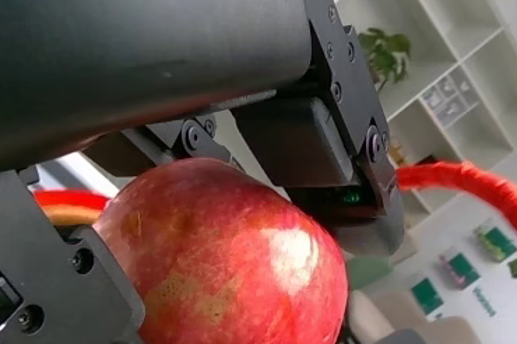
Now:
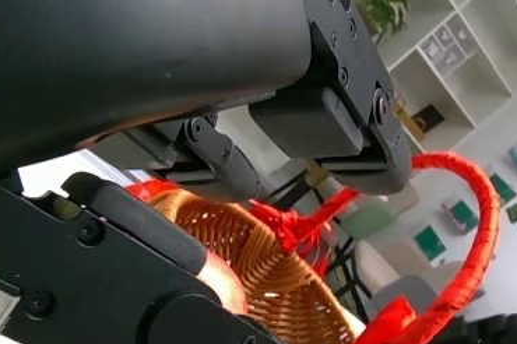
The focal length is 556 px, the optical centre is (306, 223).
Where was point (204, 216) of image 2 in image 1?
hidden
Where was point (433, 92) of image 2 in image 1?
[434, 143]
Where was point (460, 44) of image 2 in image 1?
[462, 95]
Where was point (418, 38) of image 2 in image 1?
[420, 88]
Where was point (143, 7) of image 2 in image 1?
on the gripper
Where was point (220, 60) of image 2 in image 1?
on the gripper
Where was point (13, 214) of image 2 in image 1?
on the gripper
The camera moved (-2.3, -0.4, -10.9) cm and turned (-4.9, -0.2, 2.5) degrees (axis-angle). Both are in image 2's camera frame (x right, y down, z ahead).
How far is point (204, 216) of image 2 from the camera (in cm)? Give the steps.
In image 1: hidden, so can't triangulate
Estimated depth ≈ 36.8 cm
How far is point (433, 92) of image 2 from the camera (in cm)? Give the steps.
In image 1: (434, 143)
Lens distortion: small
Without the rotation = (434, 143) rotated by (4.9, 0.2, -2.5) degrees = (433, 88)
Shift in y = 88 − 92 = -4 px, too small to triangulate
Estimated depth ≈ 407.1 cm
